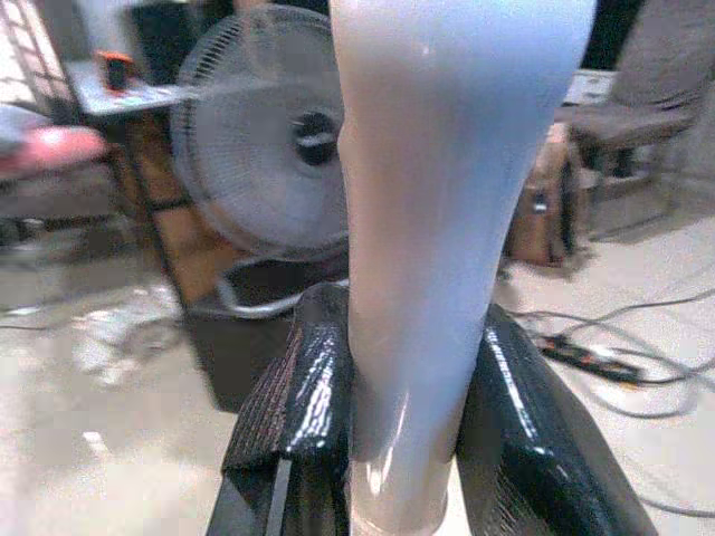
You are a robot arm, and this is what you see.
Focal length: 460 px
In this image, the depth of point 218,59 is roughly 71 cm.
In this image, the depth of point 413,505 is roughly 9 cm.
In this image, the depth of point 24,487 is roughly 92 cm.
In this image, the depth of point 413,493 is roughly 8 cm.
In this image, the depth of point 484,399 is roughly 7 cm.
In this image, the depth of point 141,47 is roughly 101 cm.
